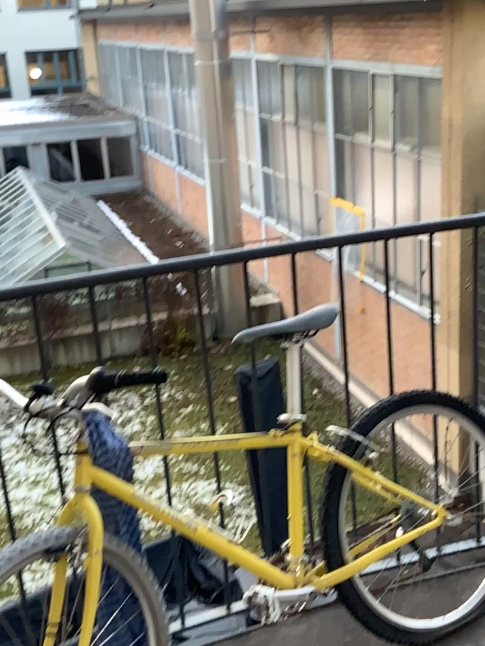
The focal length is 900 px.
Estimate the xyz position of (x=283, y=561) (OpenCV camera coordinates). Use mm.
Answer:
(98, 566, 2138)

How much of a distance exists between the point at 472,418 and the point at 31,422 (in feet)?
3.94

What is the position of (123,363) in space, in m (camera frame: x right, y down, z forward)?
(-0.27, 0.09, 2.08)

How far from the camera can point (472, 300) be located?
2375 mm

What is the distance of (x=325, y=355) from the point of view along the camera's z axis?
2.30 m

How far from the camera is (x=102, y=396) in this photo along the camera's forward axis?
1.94 m

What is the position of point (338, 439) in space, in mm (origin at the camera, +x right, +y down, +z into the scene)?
(245, 298, 2293)

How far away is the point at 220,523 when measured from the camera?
210cm

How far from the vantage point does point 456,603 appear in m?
2.42

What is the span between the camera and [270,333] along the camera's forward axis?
7.11ft

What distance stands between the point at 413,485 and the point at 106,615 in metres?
0.90

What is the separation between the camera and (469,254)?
7.67 feet

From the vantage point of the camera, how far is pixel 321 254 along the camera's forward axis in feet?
7.32

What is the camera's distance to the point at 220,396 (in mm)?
2111
